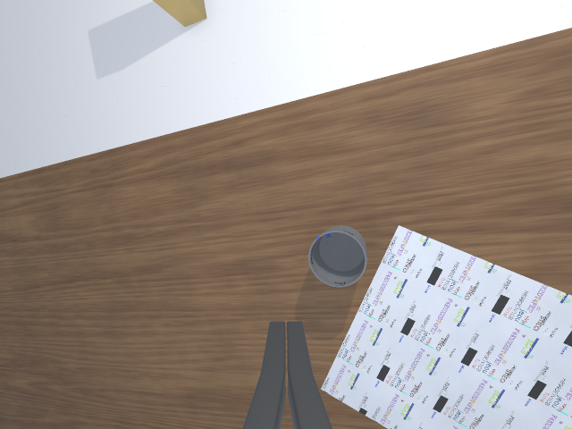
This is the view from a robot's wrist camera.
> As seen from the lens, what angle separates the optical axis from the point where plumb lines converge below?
19 degrees
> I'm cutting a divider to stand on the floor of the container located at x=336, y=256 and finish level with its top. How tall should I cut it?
4.0 cm
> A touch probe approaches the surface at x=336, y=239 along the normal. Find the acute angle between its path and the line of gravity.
0 degrees
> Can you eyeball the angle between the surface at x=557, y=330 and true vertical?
90 degrees
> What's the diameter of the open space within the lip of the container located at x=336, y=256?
5.0 cm
